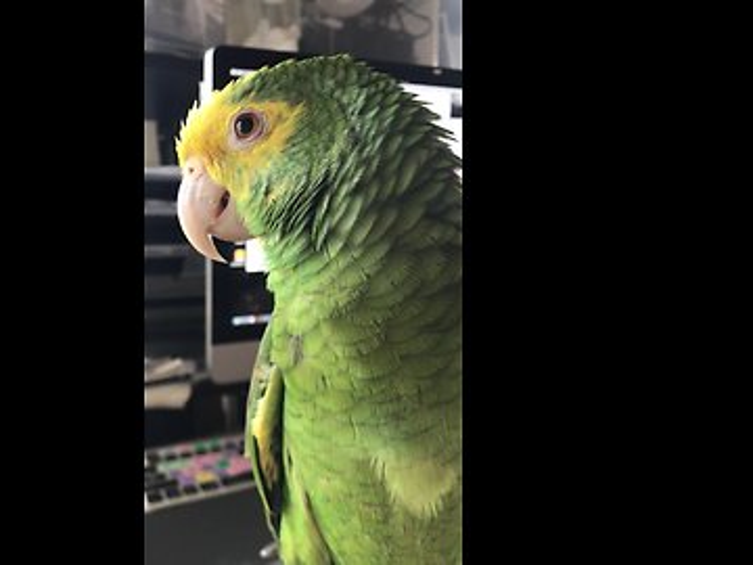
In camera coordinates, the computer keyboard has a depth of 128.8 cm.
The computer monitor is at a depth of 112.6 cm.
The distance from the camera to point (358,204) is 103.7 cm.
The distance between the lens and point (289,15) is 109.3 cm.
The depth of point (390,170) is 103.7 cm.
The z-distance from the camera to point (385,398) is 106.7 cm.
